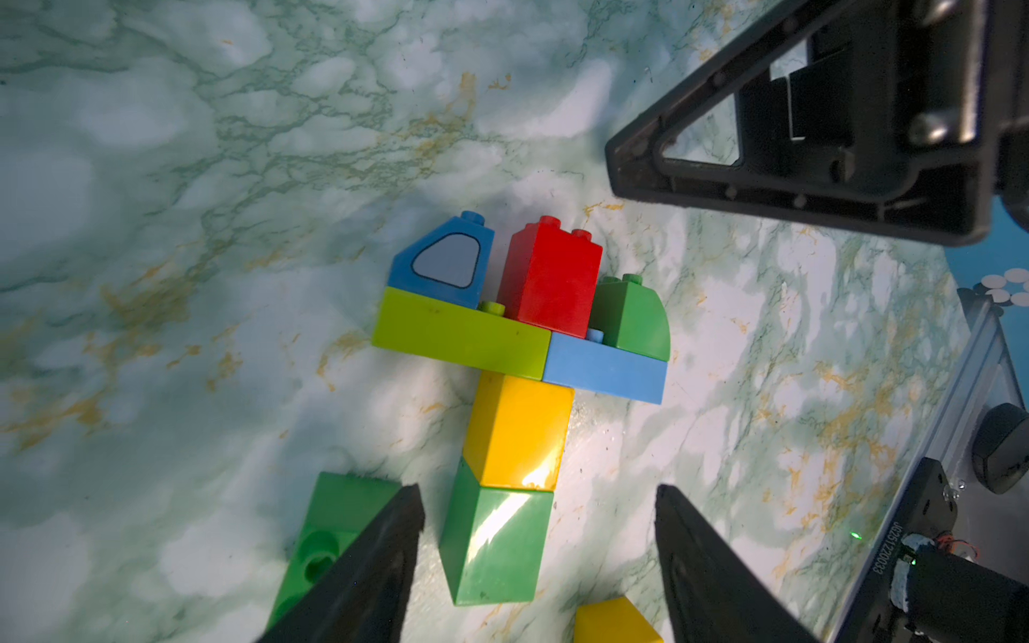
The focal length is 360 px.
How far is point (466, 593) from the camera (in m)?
0.129
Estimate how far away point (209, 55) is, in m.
0.123
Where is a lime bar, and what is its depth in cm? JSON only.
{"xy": [457, 335], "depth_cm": 13.1}
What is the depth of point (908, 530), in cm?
30.6
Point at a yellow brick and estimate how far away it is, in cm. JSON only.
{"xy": [517, 432], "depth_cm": 14.1}
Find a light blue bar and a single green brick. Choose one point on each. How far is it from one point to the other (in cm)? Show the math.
Light blue bar: at (606, 369), depth ≈ 15.9 cm
Single green brick: at (335, 533), depth ≈ 10.4 cm
Difference across the image ≈ 9.7 cm
Depth difference = 15.9 - 10.4 = 5.5 cm
Total distance = √(difference across the image² + depth difference²) = √(9.7² + 5.5²) = 11.2 cm
